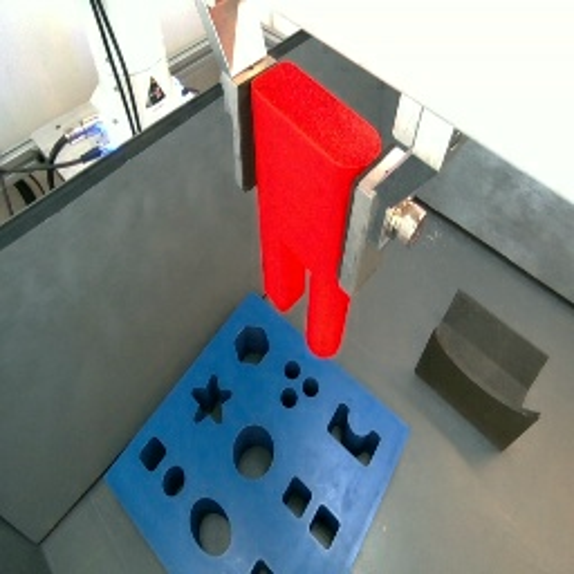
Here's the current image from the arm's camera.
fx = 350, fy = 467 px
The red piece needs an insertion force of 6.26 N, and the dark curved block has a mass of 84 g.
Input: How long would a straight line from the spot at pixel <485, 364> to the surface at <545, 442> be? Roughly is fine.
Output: 0.09 m.
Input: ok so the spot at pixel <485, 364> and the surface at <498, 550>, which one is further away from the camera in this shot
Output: The spot at pixel <485, 364>.
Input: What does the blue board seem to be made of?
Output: It seems to be made of plastic or a similar hard material.
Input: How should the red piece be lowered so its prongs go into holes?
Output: Keep it upright, with the prongs lined up over matching holes.
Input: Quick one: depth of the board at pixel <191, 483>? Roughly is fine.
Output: 0.35 m.
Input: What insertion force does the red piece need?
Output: 6.26 N
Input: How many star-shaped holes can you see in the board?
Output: There is one star-shaped hole.
